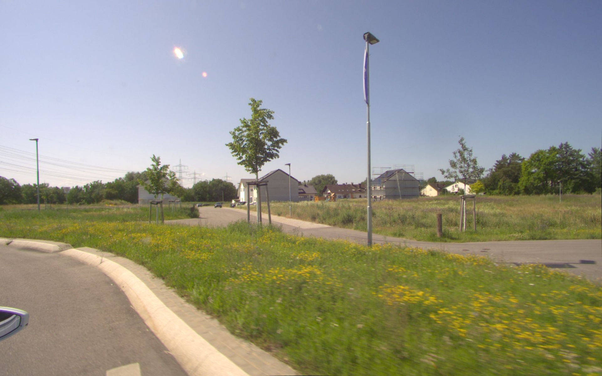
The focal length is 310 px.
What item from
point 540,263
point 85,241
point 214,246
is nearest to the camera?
point 214,246

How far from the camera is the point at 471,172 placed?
47.6 feet

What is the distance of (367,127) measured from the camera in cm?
941

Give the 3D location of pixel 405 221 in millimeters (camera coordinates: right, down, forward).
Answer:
(6288, 1617, 18529)

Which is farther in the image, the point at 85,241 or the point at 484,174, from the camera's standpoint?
the point at 484,174

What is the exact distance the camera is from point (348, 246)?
7007mm

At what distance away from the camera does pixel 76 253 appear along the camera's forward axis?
8.04 m

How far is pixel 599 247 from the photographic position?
10.1 m

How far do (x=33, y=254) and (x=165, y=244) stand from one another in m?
4.35

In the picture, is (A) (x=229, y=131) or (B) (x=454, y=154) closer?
(A) (x=229, y=131)

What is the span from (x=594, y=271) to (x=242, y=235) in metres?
8.83

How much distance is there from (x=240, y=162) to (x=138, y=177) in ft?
33.1

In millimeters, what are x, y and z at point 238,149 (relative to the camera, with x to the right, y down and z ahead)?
(-2023, -1374, 9960)

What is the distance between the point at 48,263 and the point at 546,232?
57.0ft

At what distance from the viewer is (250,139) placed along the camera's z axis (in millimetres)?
10055

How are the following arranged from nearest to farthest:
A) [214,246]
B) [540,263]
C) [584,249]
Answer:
[214,246] < [540,263] < [584,249]

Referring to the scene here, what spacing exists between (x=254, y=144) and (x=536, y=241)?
36.8ft

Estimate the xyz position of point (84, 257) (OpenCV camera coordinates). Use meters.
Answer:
(-5.33, 1.51, 7.56)

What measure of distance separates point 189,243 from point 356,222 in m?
12.7

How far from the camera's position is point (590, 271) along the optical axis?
7.25m

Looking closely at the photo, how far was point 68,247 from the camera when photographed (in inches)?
361

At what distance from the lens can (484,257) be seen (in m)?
9.28

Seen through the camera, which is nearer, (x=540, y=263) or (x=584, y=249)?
(x=540, y=263)
